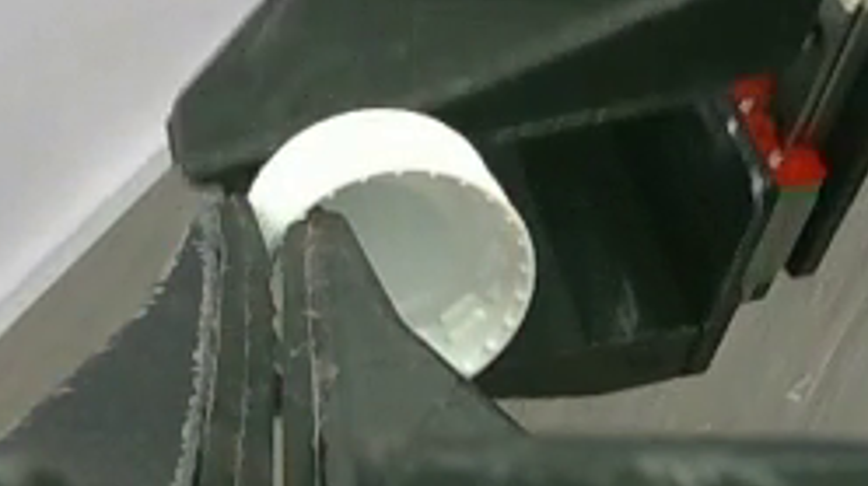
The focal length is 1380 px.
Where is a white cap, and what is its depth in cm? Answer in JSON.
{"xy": [397, 236], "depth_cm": 14.9}
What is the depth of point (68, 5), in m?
0.833
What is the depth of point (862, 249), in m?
0.660
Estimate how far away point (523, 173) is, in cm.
23.9
